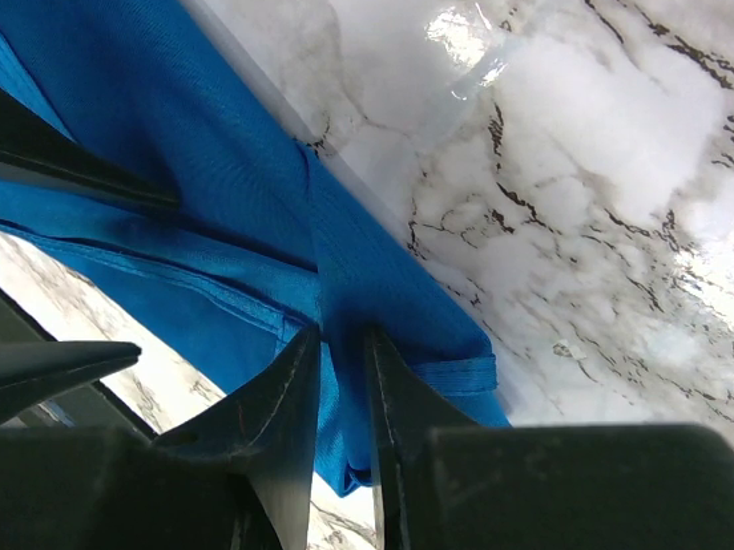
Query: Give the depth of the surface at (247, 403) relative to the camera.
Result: Approx. 0.090m.
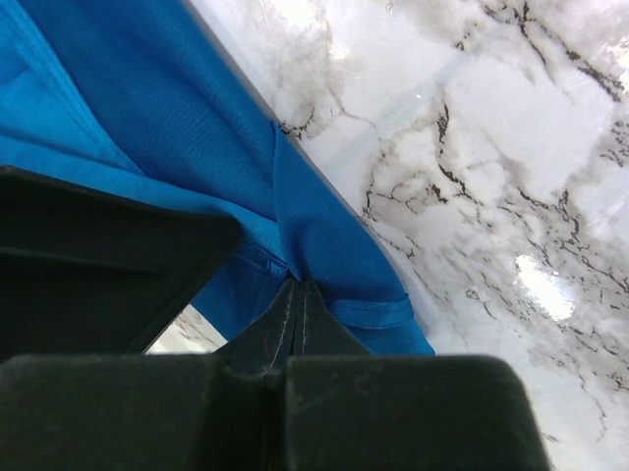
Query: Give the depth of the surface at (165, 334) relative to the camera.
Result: Approx. 0.227m.
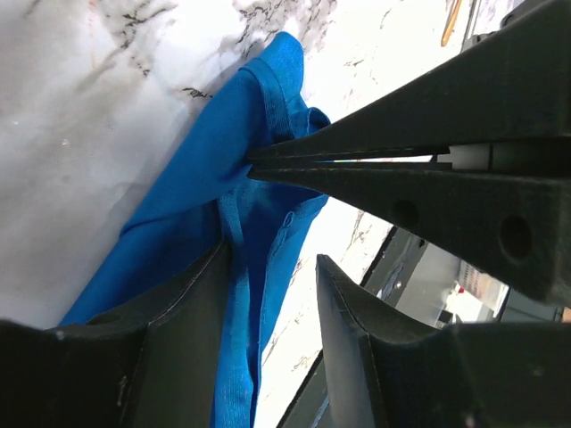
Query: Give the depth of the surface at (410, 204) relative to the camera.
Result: Approx. 0.091m.
